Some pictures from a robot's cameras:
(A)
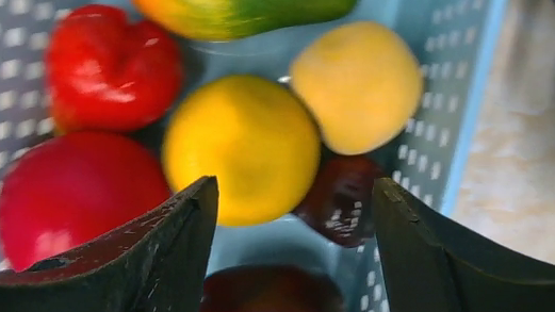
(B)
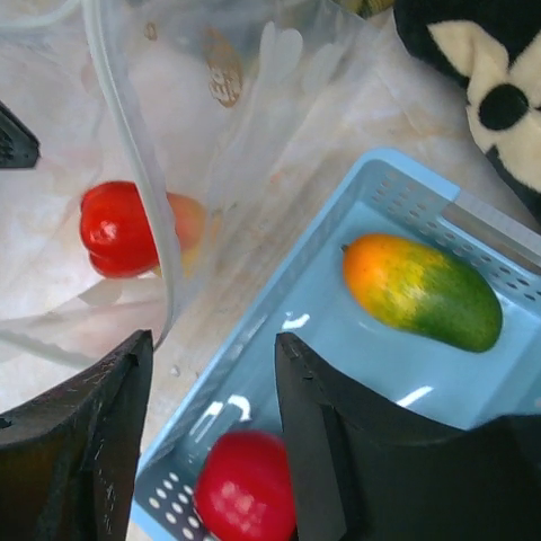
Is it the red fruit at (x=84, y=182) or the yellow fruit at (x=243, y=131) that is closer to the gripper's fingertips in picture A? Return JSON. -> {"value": "yellow fruit"}
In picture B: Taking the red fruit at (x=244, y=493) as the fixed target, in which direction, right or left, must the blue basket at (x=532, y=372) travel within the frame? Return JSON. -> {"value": "left"}
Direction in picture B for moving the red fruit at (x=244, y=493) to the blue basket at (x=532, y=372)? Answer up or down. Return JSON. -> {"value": "up"}
